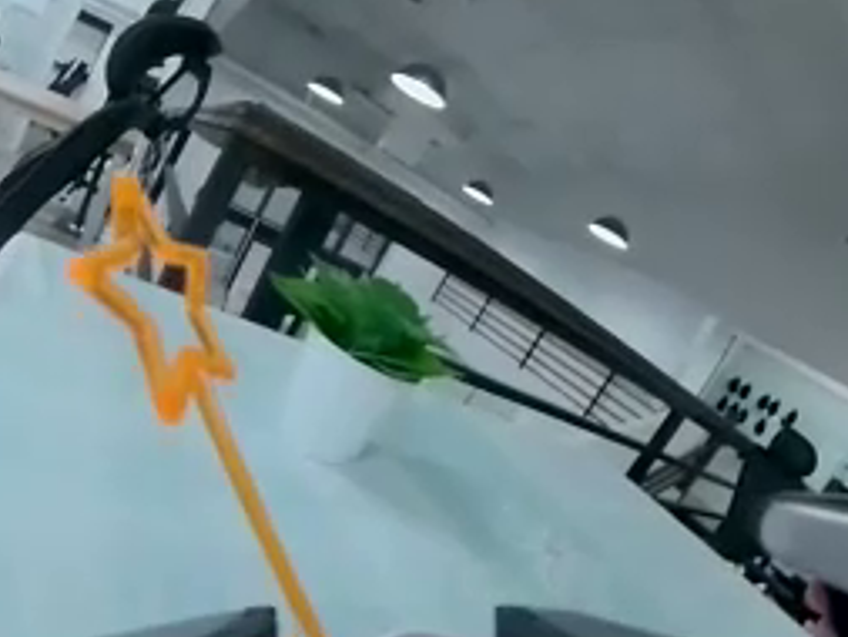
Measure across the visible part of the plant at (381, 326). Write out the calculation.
Actual size ~ 13.3 cm
Endpoints: (313, 275), (445, 374)
Apparent size = sqrt((445 - 313)**2 + (374 - 275)**2) = 165 px
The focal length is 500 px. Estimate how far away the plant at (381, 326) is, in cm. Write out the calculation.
Distance from the camera = focal length * actual size / apparent size = 500 * 13.3 / 165 = 40.3 cm
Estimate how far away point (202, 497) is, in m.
0.300
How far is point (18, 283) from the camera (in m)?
0.393
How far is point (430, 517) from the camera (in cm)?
43.9
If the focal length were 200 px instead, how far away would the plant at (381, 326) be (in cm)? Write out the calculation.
Distance from the camera = focal length * actual size / apparent size = 200 * 13.3 / 165 = 16.1 cm
